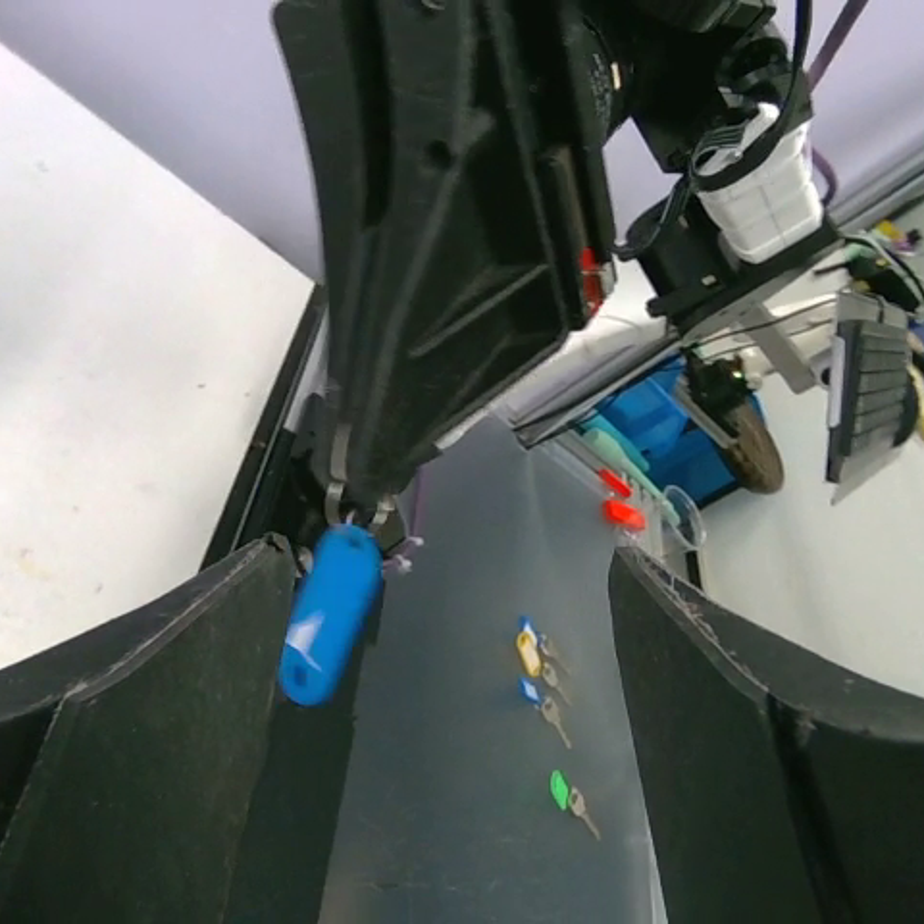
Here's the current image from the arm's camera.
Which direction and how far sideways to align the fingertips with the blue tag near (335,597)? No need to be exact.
I need to move sideways to line up with the blue tag near (335,597), and the move is 1in to the left.
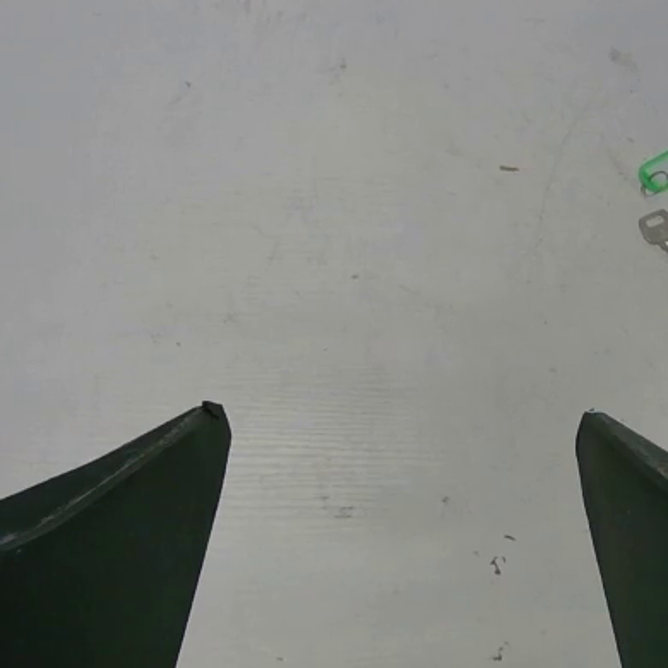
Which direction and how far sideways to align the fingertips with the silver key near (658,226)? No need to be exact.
I need to move sideways to line up with the silver key near (658,226), and the move is 6in to the right.
